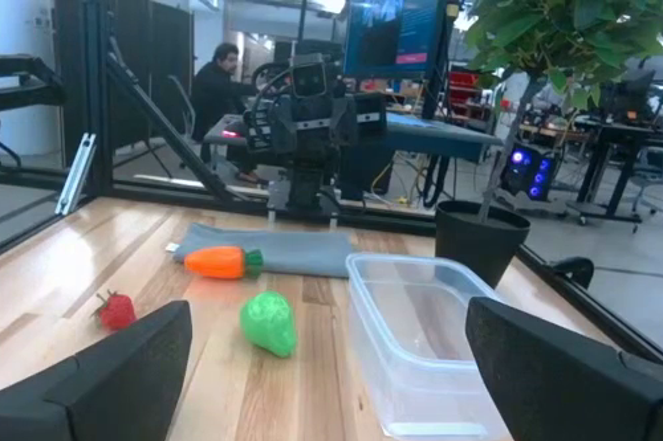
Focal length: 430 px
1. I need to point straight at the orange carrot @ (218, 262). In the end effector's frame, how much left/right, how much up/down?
Left: 9.5 cm and down: 14.6 cm
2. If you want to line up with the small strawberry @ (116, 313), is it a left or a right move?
Left
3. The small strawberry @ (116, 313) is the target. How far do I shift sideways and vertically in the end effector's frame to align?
Left: 16.8 cm and down: 14.3 cm
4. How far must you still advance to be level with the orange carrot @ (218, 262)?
Around 36.7 cm
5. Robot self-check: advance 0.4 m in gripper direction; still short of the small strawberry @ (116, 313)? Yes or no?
No
